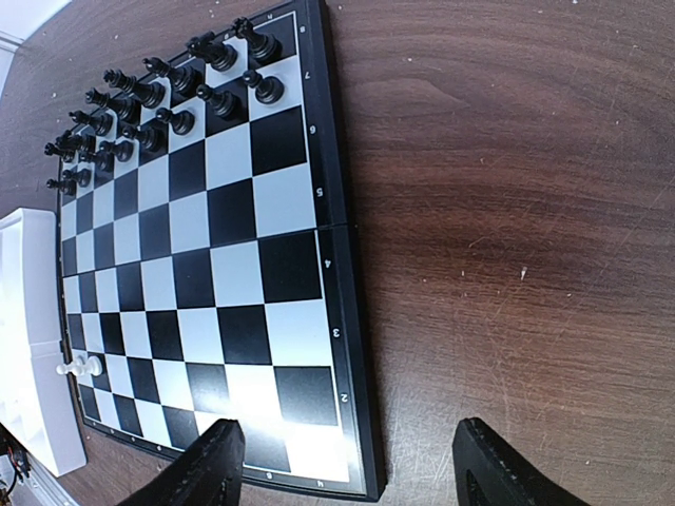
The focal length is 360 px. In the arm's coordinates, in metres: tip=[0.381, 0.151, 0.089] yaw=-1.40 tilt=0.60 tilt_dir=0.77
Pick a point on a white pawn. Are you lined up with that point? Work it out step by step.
White pawn: pixel (80, 368)
Spot straight below the gripper: (405, 373)
Error right in the picture: about -0.261 m
Error up in the picture: about -0.030 m
Picture right, in the arm's axes = (cos(yaw), sin(yaw)) = (cos(-1.40), sin(-1.40)) = (0.170, -0.985)
Picture up, in the arm's axes = (-sin(yaw), cos(yaw)) = (0.985, 0.170)
Move = error right * picture right + error up * picture up = -0.261 * (0.170, -0.985) + (-0.030) * (0.985, 0.170) = (-0.074, 0.252) m
Goal = tip + move = (0.381, 0.151) + (-0.074, 0.252) = (0.307, 0.403) m
Distance to move = sqrt((-0.074)^2 + 0.252^2) = 0.263 m
Lined up (within 0.02 m)? 0.263 >= 0.02, so no
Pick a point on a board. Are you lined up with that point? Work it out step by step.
Board: pixel (209, 266)
Spot straight below the gripper: (405, 373)
Error right in the picture: about -0.101 m
Error up in the picture: about 0.054 m
Picture right, in the arm's axes = (cos(yaw), sin(yaw)) = (cos(-1.40), sin(-1.40)) = (0.170, -0.985)
Picture up, in the arm's axes = (-sin(yaw), cos(yaw)) = (0.985, 0.170)
Move = error right * picture right + error up * picture up = -0.101 * (0.170, -0.985) + 0.054 * (0.985, 0.170) = (0.036, 0.109) m
Goal = tip + move = (0.381, 0.151) + (0.036, 0.109) = (0.417, 0.260) m
Distance to move = sqrt(0.036^2 + 0.109^2) = 0.115 m
Lined up (within 0.02 m)? 0.115 >= 0.02, so no
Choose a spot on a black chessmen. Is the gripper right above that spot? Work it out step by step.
Black chessmen: pixel (181, 121)
Spot straight below the gripper: (405, 373)
Error right in the picture: about -0.120 m
Error up in the picture: about 0.139 m
Picture right, in the arm's axes = (cos(yaw), sin(yaw)) = (cos(-1.40), sin(-1.40)) = (0.170, -0.985)
Picture up, in the arm's axes = (-sin(yaw), cos(yaw)) = (0.985, 0.170)
Move = error right * picture right + error up * picture up = -0.120 * (0.170, -0.985) + 0.139 * (0.985, 0.170) = (0.117, 0.142) m
Goal = tip + move = (0.381, 0.151) + (0.117, 0.142) = (0.498, 0.293) m
Distance to move = sqrt(0.117^2 + 0.142^2) = 0.184 m
Lined up (within 0.02 m)? 0.184 >= 0.02, so no
